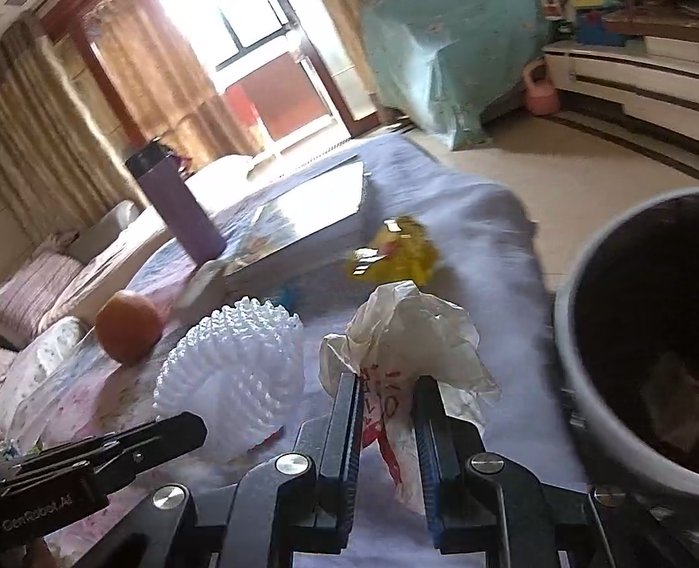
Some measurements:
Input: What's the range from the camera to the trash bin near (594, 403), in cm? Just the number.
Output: 13.3
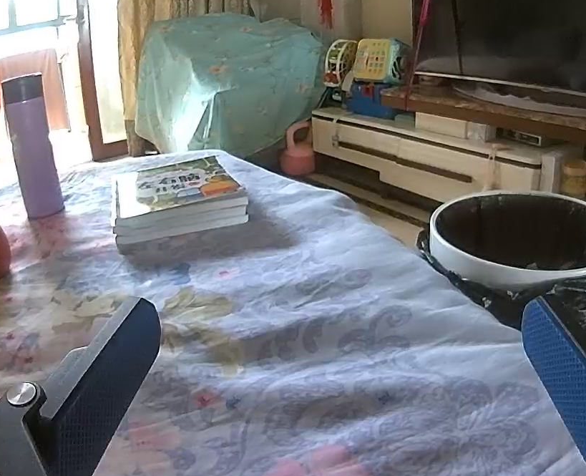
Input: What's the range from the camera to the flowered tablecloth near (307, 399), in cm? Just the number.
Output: 25.6
